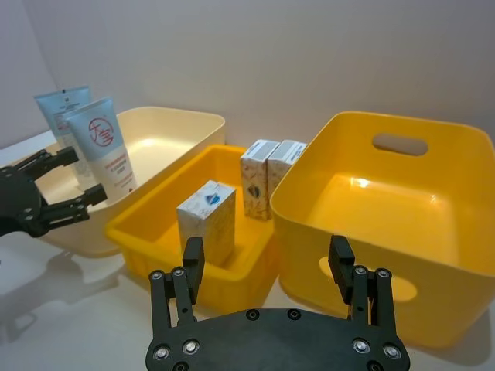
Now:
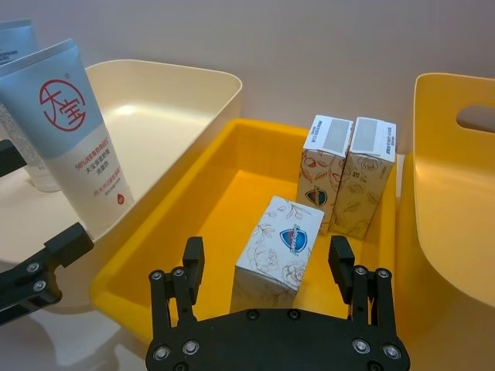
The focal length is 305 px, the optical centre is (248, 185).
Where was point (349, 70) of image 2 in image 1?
[298, 111]
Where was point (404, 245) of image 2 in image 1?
[278, 206]
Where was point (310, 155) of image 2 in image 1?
[244, 162]
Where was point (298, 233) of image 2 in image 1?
[216, 197]
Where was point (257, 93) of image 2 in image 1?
[239, 128]
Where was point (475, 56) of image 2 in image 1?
[377, 100]
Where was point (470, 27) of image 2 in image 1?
[369, 81]
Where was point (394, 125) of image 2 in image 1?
[305, 144]
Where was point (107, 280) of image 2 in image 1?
[114, 224]
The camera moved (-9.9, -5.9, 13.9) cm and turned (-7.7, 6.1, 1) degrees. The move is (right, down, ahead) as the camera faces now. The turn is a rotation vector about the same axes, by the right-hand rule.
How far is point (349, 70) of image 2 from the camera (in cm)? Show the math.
In image 1: (298, 111)
Lens distortion: small
Corrected for the turn = (298, 111) rotated by (7.7, -6.1, -1) degrees = (265, 66)
Disparity in x = 265 - 349 = -84 px
Pixels from centre = 265 - 248 = 17 px
Depth = (focal length × move right - pixels from centre × move ahead) / disparity = (305 × (-9.9) - 17 × 13.9) / (-84) = (-3019.5 - 236.3) / (-84) = -3255.8 / (-84) = 38.8 cm
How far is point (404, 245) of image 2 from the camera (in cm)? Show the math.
In image 1: (278, 206)
Lens distortion: small
Corrected for the turn = (278, 206) rotated by (7.7, -6.1, -1) degrees = (245, 165)
Disparity in x = 245 - 404 = -159 px
Pixels from centre = 245 - 248 = -3 px
Depth = (focal length × move right - pixels from centre × move ahead) / disparity = (305 × (-9.9) - (-3) × 13.9) / (-159) = (-3019.5 - (-41.7)) / (-159) = -2977.8 / (-159) = 18.7 cm
